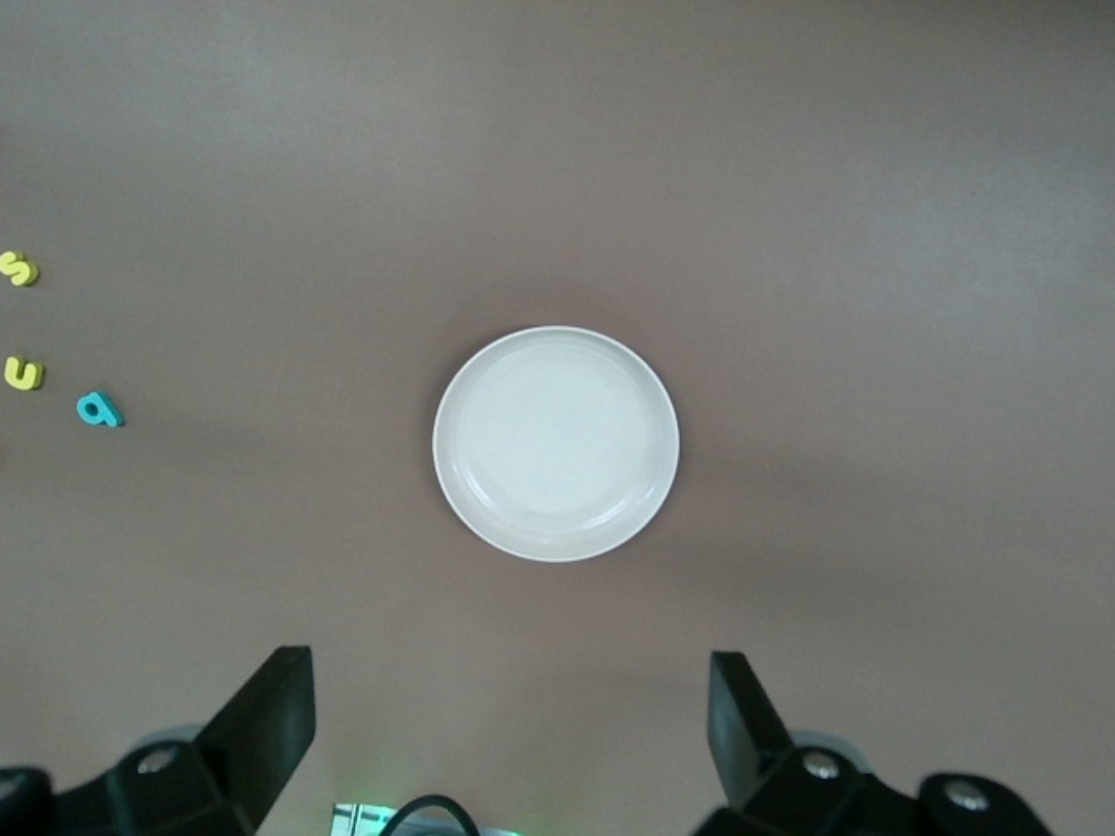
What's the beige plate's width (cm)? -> 20.2
